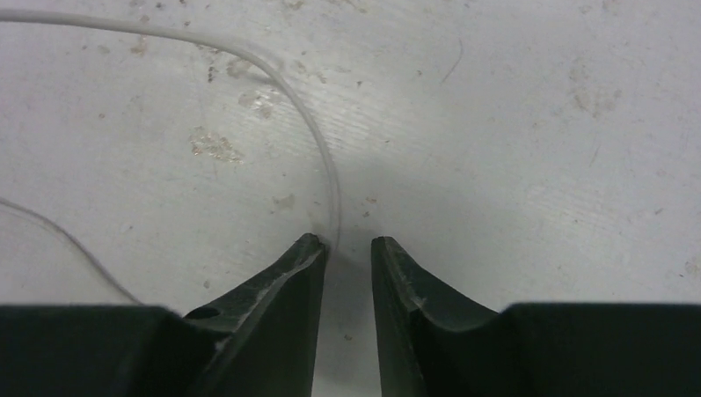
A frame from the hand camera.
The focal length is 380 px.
Estimate the distance between the camera and the point at (322, 168). Use centimetres.
15.1

Tell me if the point at (606, 277) is nearer to the camera than 30 cm. (yes/no)
yes

Of the point at (342, 137) and the point at (300, 254), which sits deeper in the scene?
point at (342, 137)

